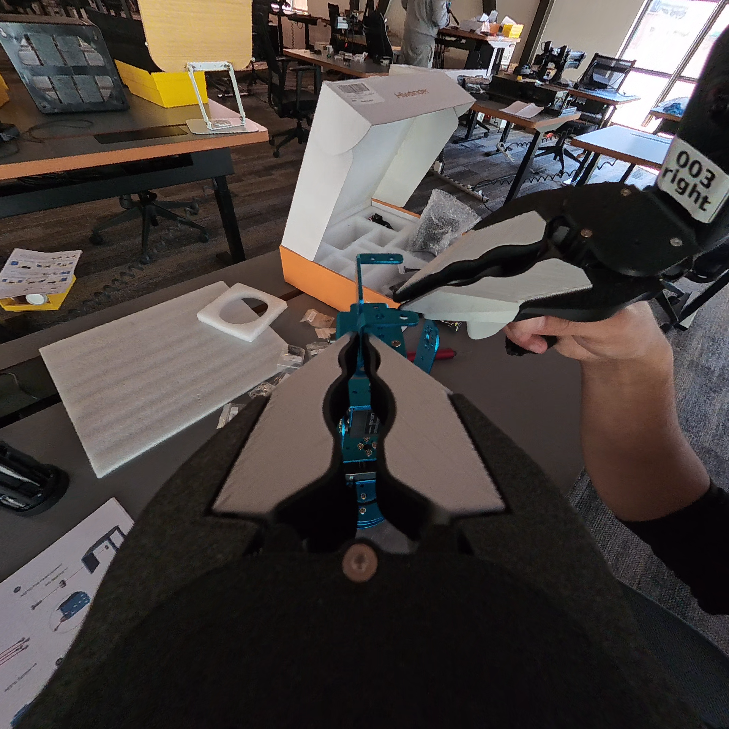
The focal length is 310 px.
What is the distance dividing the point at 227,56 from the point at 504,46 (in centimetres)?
406.2

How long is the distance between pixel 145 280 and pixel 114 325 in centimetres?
149.9

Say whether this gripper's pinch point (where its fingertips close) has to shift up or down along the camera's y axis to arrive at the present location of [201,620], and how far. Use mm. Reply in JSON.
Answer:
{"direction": "down", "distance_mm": 52}

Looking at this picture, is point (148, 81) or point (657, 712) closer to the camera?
point (657, 712)

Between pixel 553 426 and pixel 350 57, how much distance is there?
12.976 feet

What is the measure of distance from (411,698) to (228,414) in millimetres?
465

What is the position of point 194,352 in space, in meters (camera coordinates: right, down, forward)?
(-0.288, -0.020, 0.518)

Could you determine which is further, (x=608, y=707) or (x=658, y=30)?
(x=658, y=30)

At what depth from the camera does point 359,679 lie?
0.131 ft

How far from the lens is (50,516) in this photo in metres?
0.354

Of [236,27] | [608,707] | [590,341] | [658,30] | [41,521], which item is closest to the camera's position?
[608,707]

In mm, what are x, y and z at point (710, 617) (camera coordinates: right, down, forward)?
(1128, 825, 997)

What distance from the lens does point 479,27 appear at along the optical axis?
332.1 centimetres

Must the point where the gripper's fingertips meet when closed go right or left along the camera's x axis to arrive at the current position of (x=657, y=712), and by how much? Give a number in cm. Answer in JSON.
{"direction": "right", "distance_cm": 3.8}

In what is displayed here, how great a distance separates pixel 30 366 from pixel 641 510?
83.8cm

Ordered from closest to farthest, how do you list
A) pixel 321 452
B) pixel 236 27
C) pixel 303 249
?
pixel 321 452
pixel 303 249
pixel 236 27

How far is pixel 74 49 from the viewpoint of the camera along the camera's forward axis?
959 millimetres

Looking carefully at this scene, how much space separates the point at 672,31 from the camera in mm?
3823

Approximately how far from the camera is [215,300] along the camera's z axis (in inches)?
22.80

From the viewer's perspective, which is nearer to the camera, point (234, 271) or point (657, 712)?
point (657, 712)

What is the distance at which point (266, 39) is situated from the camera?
8.355 ft

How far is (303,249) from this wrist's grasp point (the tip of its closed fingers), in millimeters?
478

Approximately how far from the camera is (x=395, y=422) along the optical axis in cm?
8.6

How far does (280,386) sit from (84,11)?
7.595 metres

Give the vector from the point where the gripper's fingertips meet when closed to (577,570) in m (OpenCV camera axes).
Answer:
(0.038, 0.051, -0.098)

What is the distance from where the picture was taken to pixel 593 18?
4.130 meters

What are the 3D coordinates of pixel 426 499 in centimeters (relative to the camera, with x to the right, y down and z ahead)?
(1.3, 2.9, 6.6)
